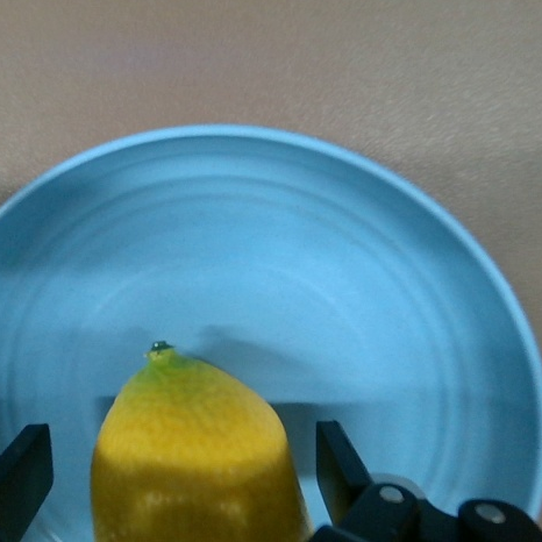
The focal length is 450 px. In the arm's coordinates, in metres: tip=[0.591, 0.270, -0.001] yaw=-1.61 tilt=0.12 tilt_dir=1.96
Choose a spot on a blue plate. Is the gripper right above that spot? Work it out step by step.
Blue plate: pixel (305, 275)
Going straight down, the gripper lands at: (187, 420)
Offset right in the picture: about 0.042 m
Offset up in the picture: about 0.058 m
Picture right, in the arm's axes = (cos(yaw), sin(yaw)) = (cos(-1.61), sin(-1.61)) = (-0.039, -0.999)
Picture up, in the arm's axes = (-sin(yaw), cos(yaw)) = (0.999, -0.039)
Move = offset right * picture right + offset up * picture up = 0.042 * (-0.039, -0.999) + 0.058 * (0.999, -0.039) = (0.056, -0.044) m
Target = tip + move = (0.591, 0.270) + (0.056, -0.044) = (0.647, 0.226) m
Length of the move = sqrt(0.056^2 + (-0.044)^2) = 0.071 m
Lined up (within 0.02 m)? 0.071 >= 0.02, so no
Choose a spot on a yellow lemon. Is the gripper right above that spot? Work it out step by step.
Yellow lemon: pixel (189, 449)
Going straight down, the gripper lands at: (187, 420)
Offset right in the picture: about 0.009 m
Offset up in the picture: about 0.021 m (as if seen from straight overhead; perspective puts the point's pixel below the landing spot)
Picture right, in the arm's axes = (cos(yaw), sin(yaw)) = (cos(-1.61), sin(-1.61)) = (-0.039, -0.999)
Picture up, in the arm's axes = (-sin(yaw), cos(yaw)) = (0.999, -0.039)
Move = offset right * picture right + offset up * picture up = 0.009 * (-0.039, -0.999) + 0.021 * (0.999, -0.039) = (0.021, -0.010) m
Target = tip + move = (0.591, 0.270) + (0.021, -0.010) = (0.612, 0.260) m
Length of the move = sqrt(0.021^2 + (-0.010)^2) = 0.023 m
Lined up (within 0.02 m)? 0.023 >= 0.02, so no
